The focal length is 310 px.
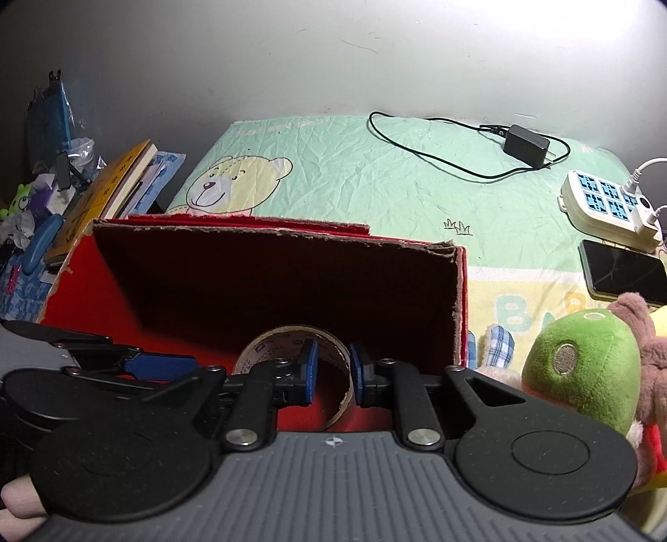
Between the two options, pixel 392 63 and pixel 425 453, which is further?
pixel 392 63

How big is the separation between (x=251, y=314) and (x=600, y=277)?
378 mm

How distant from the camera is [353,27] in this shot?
0.359 meters

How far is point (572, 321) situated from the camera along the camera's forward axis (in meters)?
0.122

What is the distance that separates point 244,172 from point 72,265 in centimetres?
28.8

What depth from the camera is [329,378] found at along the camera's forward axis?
24.3 centimetres

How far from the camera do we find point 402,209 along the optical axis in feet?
1.149

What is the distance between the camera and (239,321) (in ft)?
0.932

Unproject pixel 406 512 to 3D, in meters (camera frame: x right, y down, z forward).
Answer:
(0.011, 0.038, 0.037)

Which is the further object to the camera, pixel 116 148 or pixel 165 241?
pixel 116 148

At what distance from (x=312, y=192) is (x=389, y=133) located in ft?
0.560

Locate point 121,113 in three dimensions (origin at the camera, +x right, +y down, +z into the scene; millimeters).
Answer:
(-494, -362, 520)

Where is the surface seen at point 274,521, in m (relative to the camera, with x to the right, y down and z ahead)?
(-0.009, 0.038, 0.035)

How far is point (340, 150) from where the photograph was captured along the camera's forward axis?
1.411 feet

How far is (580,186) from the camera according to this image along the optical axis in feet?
0.986

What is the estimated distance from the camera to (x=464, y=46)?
1.137 ft

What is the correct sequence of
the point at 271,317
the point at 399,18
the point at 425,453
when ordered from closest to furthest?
the point at 425,453, the point at 271,317, the point at 399,18

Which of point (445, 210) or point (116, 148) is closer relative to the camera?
point (445, 210)

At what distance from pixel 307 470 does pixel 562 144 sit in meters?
0.585

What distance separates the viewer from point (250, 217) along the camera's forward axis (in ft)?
0.598

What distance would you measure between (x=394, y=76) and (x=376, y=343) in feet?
1.335

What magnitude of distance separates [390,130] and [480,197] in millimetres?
188

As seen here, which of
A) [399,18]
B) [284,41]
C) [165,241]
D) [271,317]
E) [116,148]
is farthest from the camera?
[116,148]
